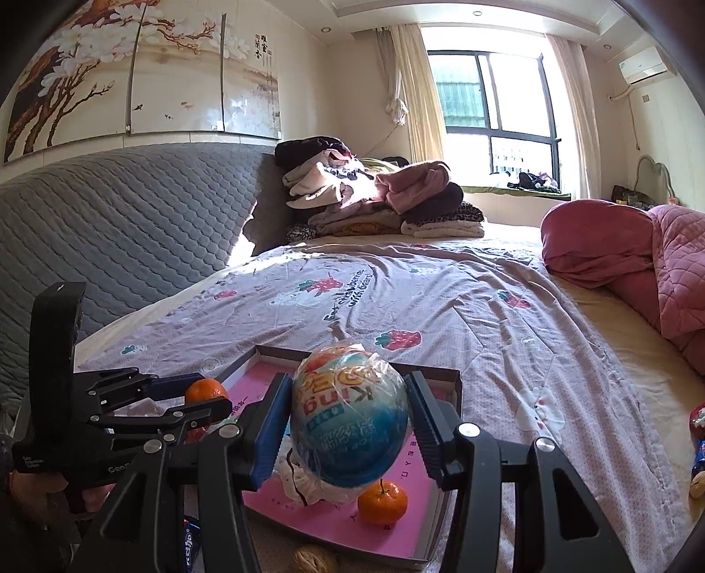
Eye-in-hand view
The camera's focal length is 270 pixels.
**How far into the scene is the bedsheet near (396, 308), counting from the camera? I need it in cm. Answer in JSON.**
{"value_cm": 52.2}

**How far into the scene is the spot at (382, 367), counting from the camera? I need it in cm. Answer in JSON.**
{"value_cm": 10.5}

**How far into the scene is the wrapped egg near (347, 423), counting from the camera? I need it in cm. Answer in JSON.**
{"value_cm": 8.7}

